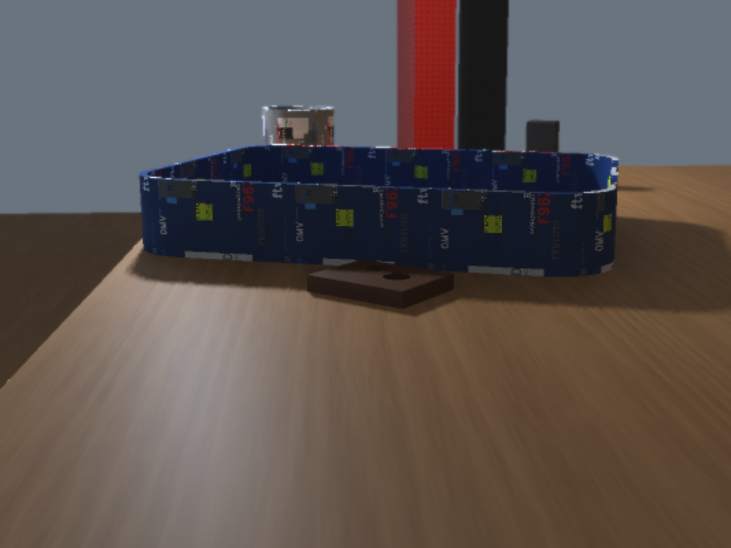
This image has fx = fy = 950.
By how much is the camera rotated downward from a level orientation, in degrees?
13

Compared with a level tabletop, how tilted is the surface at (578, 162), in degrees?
90

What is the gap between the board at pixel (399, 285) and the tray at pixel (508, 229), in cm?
2.3

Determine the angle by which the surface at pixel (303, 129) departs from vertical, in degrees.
1

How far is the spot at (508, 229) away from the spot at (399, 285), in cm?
11.1

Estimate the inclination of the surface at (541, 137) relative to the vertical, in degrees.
0

